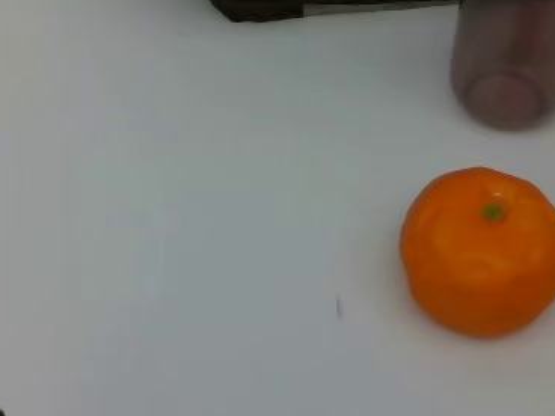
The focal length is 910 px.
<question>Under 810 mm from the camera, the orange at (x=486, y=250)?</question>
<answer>Yes</answer>
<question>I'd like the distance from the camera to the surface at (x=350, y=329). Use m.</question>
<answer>Approx. 0.430 m</answer>
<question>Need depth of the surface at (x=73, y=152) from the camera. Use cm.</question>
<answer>Approx. 49.2 cm</answer>
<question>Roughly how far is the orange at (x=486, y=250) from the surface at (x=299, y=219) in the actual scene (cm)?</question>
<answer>Approx. 10.8 cm</answer>
